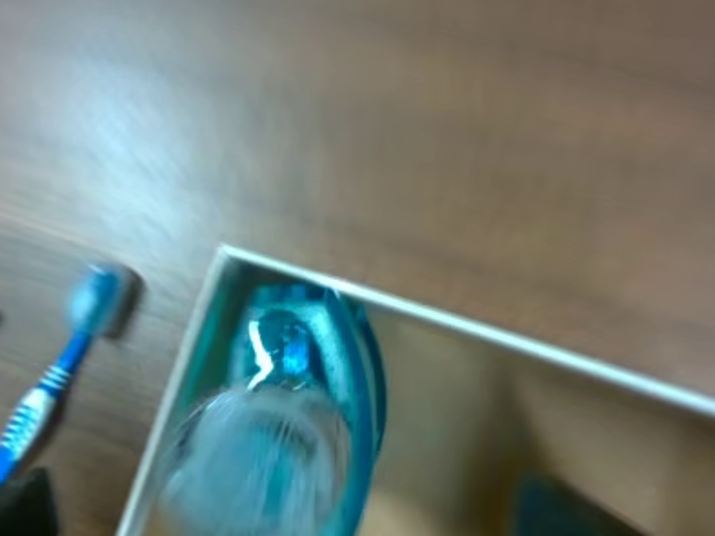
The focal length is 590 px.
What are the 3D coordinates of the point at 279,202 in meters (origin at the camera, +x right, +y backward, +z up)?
(-0.039, -0.288, 0.032)

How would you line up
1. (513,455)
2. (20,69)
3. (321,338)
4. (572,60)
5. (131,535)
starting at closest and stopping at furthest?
(321,338), (131,535), (513,455), (572,60), (20,69)

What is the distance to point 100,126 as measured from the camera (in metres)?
0.300

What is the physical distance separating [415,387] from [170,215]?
147 millimetres

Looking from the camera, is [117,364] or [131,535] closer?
[131,535]

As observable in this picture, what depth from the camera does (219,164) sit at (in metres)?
0.293

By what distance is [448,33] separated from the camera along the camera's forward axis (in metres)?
0.293

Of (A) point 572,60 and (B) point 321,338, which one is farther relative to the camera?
(A) point 572,60

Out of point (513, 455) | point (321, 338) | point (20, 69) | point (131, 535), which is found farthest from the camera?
point (20, 69)

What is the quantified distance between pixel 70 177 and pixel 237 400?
0.242 meters

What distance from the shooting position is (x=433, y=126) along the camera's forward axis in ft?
0.944

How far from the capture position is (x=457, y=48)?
29.2 cm

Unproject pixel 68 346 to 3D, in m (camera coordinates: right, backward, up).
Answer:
(-0.146, -0.284, -0.039)

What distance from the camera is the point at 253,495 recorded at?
4.05 inches

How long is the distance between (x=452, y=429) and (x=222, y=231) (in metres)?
0.143

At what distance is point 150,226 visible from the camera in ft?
0.958

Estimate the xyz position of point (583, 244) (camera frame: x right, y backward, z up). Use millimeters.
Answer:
(101, -277, 10)

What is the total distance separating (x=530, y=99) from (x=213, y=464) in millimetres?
241

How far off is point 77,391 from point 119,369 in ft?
0.082

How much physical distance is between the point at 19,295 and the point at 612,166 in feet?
0.978

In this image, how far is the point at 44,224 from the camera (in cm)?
29.6

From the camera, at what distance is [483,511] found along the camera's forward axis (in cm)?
26.5
